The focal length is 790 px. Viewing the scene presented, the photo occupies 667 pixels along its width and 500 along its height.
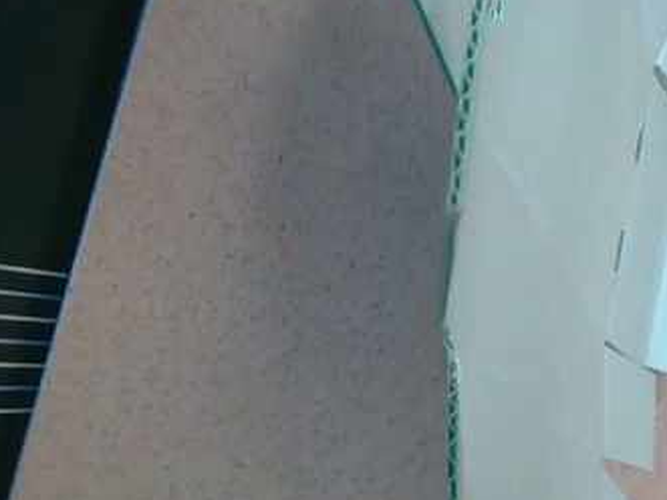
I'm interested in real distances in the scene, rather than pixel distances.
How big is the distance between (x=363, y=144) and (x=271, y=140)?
0.239 ft

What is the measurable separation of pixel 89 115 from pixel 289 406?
0.946 feet

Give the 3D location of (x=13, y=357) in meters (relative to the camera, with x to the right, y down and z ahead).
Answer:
(-0.240, 0.083, 0.627)

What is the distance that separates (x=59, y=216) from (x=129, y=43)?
14.2 centimetres

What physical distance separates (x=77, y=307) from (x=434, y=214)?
0.304 m

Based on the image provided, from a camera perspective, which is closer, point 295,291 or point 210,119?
point 295,291

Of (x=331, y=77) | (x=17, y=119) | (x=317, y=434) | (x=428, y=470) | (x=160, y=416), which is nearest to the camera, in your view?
(x=428, y=470)

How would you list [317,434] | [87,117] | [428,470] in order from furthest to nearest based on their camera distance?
[87,117] → [317,434] → [428,470]

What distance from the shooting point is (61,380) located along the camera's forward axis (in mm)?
611

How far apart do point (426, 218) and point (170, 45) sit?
10.04 inches

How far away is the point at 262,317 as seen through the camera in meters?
0.505

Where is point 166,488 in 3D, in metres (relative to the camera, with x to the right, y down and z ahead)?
(-0.110, 0.160, 0.534)

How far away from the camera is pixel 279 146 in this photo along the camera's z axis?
51.6 centimetres

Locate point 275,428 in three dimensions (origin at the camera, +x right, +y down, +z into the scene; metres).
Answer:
(-0.035, 0.110, 0.487)

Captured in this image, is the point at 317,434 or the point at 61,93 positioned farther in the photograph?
the point at 61,93

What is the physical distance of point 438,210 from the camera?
440 millimetres

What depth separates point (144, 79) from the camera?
60.1cm

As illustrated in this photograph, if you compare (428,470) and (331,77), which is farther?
(331,77)

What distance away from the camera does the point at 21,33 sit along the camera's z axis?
0.574 m

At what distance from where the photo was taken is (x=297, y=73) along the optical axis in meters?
0.515

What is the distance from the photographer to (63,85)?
0.606 metres

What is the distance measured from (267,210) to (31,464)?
285mm

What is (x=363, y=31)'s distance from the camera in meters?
0.489
